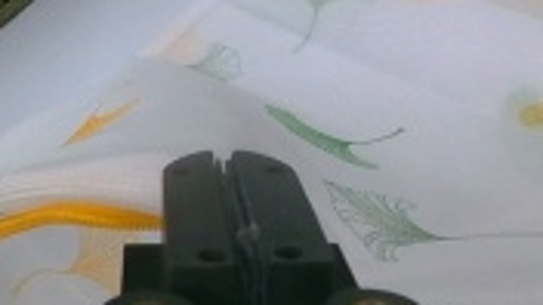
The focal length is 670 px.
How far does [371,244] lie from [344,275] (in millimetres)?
189

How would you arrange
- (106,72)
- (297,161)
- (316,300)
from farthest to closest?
(106,72)
(297,161)
(316,300)

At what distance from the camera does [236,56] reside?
345 mm

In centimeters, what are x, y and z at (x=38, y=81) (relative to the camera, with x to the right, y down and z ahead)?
(-12.8, -3.9, 35.4)

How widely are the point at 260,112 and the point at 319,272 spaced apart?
9.49 inches

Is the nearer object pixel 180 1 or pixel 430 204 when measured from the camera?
pixel 430 204

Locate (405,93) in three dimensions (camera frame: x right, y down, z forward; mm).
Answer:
(59, -26, 317)

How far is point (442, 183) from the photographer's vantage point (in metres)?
0.285

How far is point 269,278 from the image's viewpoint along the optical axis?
81mm

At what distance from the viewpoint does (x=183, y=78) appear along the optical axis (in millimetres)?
337

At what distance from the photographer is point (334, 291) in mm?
82

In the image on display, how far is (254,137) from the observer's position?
307 millimetres

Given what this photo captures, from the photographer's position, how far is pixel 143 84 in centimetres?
33.4

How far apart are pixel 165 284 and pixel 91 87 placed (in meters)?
0.279

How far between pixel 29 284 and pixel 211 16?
18.4 cm

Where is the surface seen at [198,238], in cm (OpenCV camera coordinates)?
(-1.0, 1.1, 8.7)

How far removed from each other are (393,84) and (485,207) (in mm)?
74

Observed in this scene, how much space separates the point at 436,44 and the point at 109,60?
6.52 inches

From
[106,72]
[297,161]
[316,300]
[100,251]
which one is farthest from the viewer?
[106,72]

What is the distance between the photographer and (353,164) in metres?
0.296

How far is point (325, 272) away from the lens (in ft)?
0.269

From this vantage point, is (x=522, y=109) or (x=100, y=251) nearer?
(x=100, y=251)
